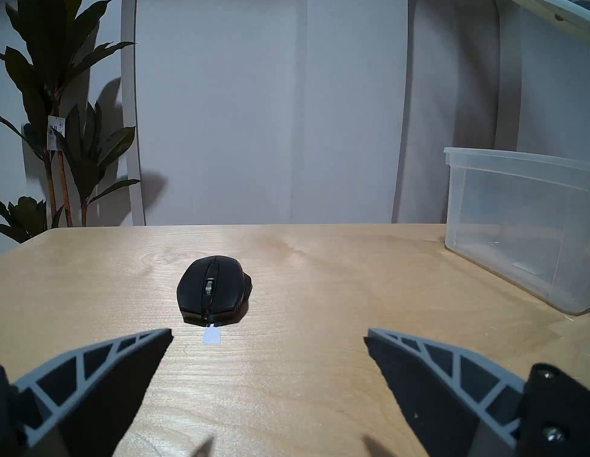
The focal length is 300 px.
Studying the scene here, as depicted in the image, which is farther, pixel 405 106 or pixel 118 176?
pixel 405 106

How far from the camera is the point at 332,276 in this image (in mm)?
359

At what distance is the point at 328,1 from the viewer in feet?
4.15

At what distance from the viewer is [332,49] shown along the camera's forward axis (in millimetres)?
1321

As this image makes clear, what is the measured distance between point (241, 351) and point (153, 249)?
289 mm

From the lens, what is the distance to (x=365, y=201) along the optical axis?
152.8 cm

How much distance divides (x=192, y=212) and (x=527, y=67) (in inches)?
84.26

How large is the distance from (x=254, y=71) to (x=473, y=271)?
1409 mm

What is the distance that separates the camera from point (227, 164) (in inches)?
59.81

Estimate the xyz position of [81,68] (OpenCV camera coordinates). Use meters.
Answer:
(-0.796, -0.620, 0.963)

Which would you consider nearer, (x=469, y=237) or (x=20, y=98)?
(x=469, y=237)

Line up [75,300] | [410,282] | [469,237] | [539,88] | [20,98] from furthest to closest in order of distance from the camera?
1. [539,88]
2. [20,98]
3. [469,237]
4. [410,282]
5. [75,300]

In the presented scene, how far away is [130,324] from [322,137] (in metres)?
1.31

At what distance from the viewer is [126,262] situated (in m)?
0.38

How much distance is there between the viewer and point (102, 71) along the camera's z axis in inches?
44.36

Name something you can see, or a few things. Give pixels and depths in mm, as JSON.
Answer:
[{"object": "small white tag", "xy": [211, 336], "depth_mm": 228}]

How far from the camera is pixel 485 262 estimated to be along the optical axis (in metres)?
0.41

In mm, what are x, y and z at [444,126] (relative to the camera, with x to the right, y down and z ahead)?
(898, -620, 1739)
